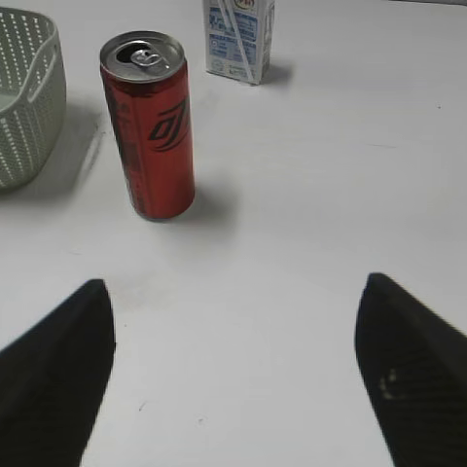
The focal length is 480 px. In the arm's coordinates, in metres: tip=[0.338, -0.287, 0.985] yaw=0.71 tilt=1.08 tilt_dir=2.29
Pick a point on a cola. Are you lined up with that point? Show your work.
Cola: pixel (150, 125)
Spot straight below the gripper: (243, 461)
Gap right in the image ≈ -0.055 m
Gap up in the image ≈ 0.178 m
Image right, in the arm's axes = (cos(yaw), sin(yaw)) = (cos(0.71), sin(0.71)) = (0.758, 0.652)
Image up, in the arm's axes = (-sin(yaw), cos(yaw)) = (-0.652, 0.758)
Move = gap right × image right + gap up × image up = -0.055 × (0.758, 0.652) + 0.178 × (-0.652, 0.758) = (-0.158, 0.099) m
Target = tip + move = (0.338, -0.287) + (-0.158, 0.099) = (0.180, -0.188) m
Length of the move = √((-0.158)² + 0.099²) = 0.186 m
Lined up (within 0.02 m)? 0.186 ≥ 0.02, so no
